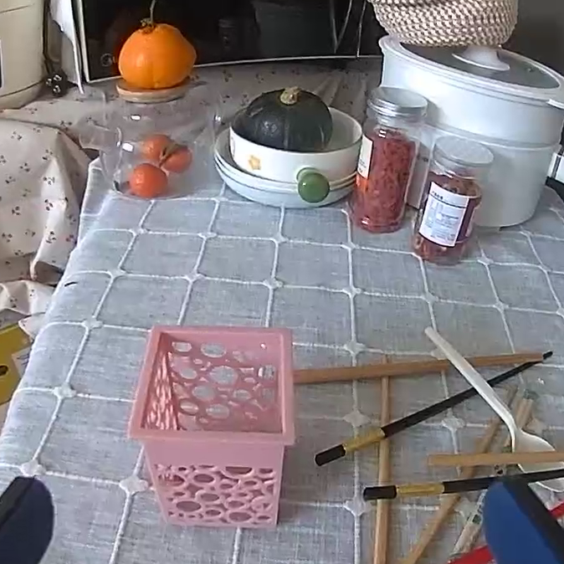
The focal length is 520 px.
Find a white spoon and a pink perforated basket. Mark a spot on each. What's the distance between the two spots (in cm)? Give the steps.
White spoon: at (523, 439), depth ≈ 33.4 cm
Pink perforated basket: at (212, 412), depth ≈ 32.2 cm
Difference across the image ≈ 22.1 cm
Depth difference = 33.4 - 32.2 = 1.2 cm
Distance = sqrt(difference across the image^2 + depth difference^2) = sqrt(22.1^2 + 1.2^2) = 22.1 cm
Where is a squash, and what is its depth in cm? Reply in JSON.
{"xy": [290, 118], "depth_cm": 51.2}
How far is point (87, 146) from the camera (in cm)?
60.2
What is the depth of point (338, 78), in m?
0.682
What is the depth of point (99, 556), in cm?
27.6
